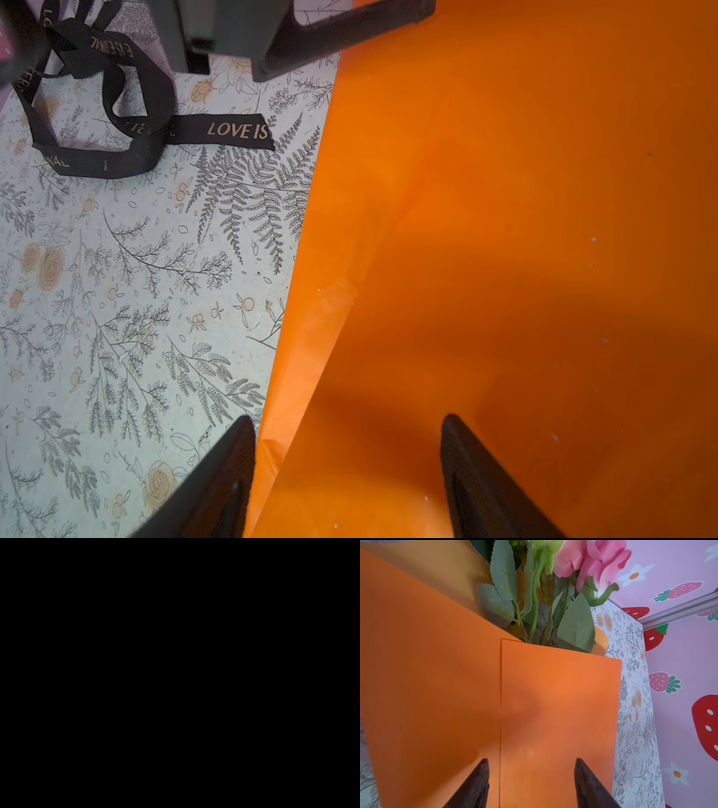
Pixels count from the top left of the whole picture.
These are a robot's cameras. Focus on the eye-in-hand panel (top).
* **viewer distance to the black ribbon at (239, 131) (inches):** 8.5
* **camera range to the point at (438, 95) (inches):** 5.1
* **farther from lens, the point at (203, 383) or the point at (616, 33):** point at (203, 383)
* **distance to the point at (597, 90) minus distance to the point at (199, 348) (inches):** -3.4
